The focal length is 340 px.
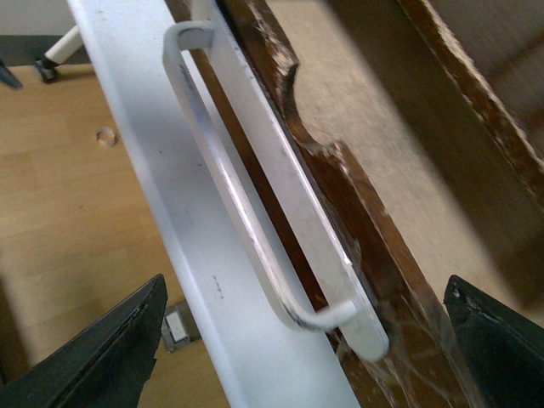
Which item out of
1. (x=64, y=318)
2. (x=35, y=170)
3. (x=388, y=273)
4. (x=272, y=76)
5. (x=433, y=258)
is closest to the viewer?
(x=388, y=273)

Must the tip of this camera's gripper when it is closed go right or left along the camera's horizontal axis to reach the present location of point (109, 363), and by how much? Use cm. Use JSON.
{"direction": "left", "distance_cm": 4.2}

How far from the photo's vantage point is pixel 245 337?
286 millimetres

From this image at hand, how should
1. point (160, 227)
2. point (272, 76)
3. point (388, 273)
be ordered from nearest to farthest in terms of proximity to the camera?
point (388, 273) → point (272, 76) → point (160, 227)

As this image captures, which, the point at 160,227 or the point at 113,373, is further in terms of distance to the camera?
the point at 160,227

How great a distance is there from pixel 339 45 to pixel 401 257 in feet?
0.693

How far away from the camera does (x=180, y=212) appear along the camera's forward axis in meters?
0.308

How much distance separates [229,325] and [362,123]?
0.194 meters

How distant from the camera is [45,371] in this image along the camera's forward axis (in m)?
0.062

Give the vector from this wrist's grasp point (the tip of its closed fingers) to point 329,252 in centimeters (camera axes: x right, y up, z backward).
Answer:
(1.7, 0.3, -4.9)

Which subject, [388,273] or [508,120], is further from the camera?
[508,120]

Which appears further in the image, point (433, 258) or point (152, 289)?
point (433, 258)

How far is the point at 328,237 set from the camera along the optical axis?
0.148 m

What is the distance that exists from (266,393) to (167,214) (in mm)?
173

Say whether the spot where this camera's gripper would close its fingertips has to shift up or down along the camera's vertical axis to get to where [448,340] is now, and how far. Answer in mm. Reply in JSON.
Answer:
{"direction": "down", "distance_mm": 24}

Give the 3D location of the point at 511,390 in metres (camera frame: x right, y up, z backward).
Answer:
(0.054, -0.042, -0.076)

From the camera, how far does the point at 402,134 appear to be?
25.7 centimetres

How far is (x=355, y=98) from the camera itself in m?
0.257

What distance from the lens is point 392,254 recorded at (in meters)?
0.126

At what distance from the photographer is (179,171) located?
0.324m

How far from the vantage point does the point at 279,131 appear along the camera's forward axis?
156 mm

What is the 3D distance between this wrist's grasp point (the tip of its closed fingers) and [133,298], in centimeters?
4.6

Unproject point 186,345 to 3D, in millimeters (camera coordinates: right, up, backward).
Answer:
(-247, -397, -971)

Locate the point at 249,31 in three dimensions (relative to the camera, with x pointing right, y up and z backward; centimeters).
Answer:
(-1.1, 8.4, -15.9)

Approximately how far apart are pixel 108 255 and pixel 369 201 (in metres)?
1.026

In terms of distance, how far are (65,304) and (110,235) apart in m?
0.225

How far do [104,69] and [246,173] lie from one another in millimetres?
248
